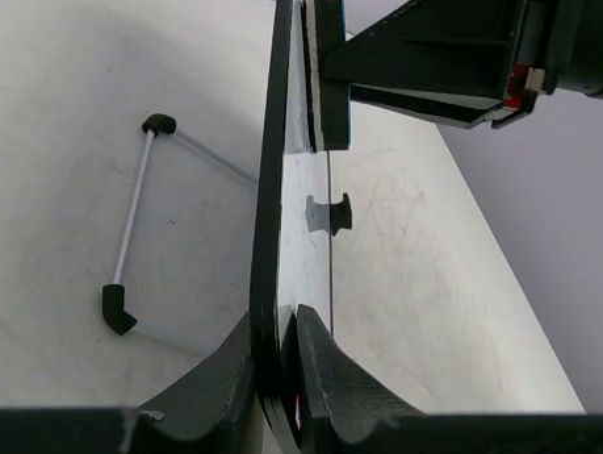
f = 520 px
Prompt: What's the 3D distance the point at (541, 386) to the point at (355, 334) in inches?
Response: 14.4 inches

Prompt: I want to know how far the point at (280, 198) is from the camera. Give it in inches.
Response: 5.0 inches

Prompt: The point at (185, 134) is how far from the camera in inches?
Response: 14.4 inches

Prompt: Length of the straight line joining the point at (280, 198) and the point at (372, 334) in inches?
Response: 12.0 inches

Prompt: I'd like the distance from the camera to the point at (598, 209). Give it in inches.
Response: 29.5 inches

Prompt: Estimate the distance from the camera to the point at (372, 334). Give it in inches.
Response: 16.2 inches

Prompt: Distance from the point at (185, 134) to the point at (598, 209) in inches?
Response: 25.1 inches

